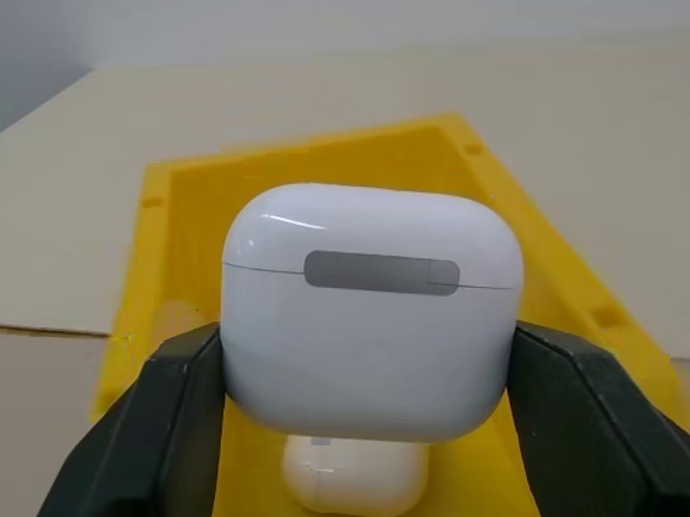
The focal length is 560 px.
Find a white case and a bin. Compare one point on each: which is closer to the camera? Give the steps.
White case: at (370, 311), depth ≈ 8.7 cm
Bin: at (177, 240), depth ≈ 17.5 cm
Comparison: 8.7 < 17.5
Answer: white case
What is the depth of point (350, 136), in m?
0.179
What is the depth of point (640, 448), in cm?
6.1
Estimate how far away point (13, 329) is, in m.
0.261
